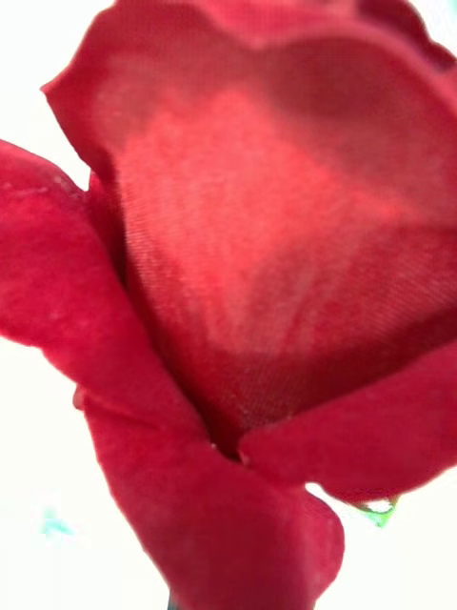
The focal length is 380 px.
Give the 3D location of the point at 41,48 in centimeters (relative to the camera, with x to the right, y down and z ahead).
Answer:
(-8.8, -12.5, 17.8)

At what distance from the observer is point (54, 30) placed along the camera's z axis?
17.7 cm

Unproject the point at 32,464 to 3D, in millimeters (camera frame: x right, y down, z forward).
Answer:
(-109, 90, 212)

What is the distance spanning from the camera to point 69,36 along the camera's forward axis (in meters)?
0.176

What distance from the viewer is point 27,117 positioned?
0.184 m

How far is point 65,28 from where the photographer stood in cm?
17.6

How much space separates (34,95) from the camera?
18.2 centimetres

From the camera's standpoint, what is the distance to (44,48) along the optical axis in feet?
0.585

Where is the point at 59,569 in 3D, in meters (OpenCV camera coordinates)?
(-0.097, 0.156, 0.220)

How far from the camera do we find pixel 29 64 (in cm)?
18.0

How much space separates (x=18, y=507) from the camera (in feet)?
0.707

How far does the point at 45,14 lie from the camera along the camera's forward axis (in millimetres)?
176
